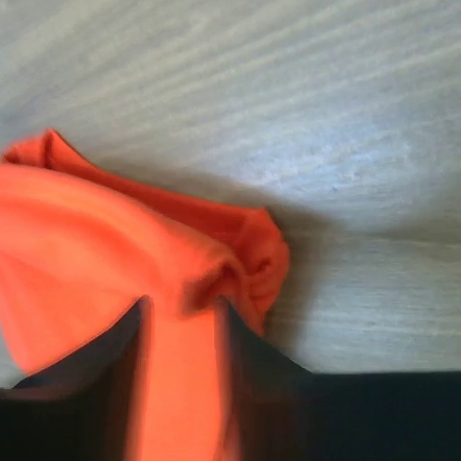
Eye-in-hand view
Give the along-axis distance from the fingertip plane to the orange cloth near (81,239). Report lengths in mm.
57 mm

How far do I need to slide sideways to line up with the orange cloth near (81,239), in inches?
2.1 in left

